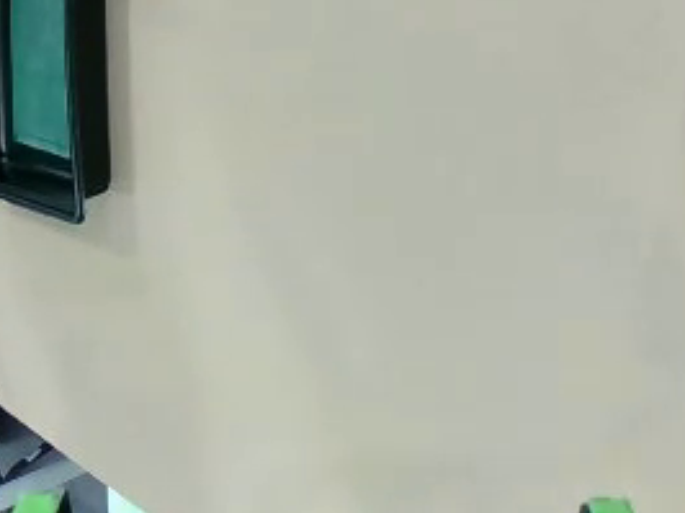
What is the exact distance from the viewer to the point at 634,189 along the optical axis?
298 millimetres

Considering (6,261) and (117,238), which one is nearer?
(117,238)

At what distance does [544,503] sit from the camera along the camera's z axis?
35.0 centimetres

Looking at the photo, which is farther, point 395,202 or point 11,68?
point 11,68

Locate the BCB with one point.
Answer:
[42,47]

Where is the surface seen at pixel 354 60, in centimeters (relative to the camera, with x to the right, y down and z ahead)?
(0.5, -7.8, 36.4)

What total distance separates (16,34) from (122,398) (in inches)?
8.98

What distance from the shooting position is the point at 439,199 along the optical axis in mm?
352

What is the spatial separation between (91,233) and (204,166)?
0.114 metres

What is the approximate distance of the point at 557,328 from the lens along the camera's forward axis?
0.330 m

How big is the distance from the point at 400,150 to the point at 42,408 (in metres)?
0.366

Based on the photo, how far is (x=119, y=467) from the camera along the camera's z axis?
55.3 cm

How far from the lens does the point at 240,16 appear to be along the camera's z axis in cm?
40.0

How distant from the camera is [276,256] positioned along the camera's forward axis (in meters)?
0.418

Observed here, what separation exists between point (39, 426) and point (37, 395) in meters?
0.027

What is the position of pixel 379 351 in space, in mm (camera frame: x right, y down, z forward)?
(16, 40, 390)

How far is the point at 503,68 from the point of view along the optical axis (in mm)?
321

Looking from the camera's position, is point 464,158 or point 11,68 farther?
point 11,68
